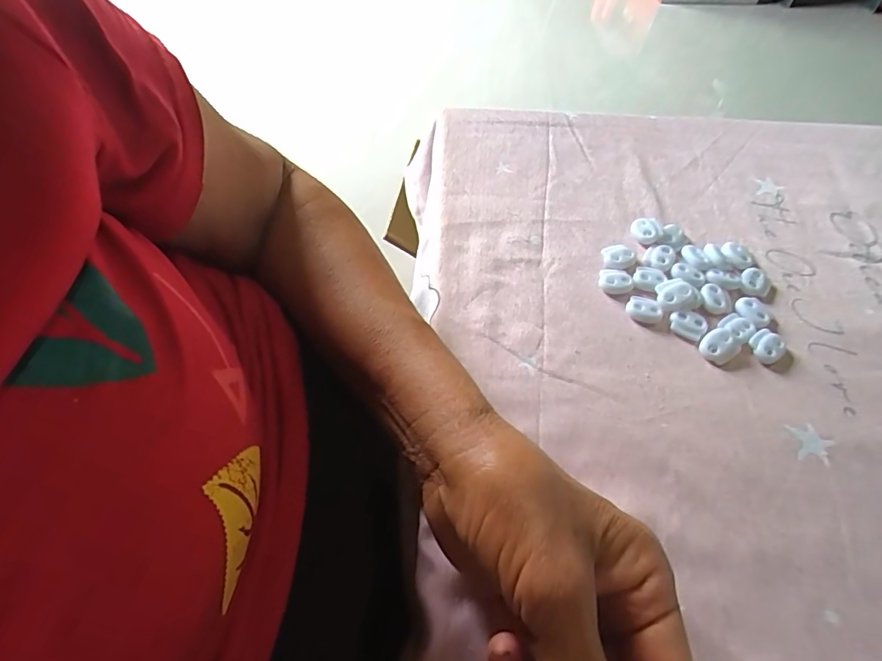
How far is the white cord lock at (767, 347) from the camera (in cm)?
29.4
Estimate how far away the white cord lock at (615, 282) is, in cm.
31.4
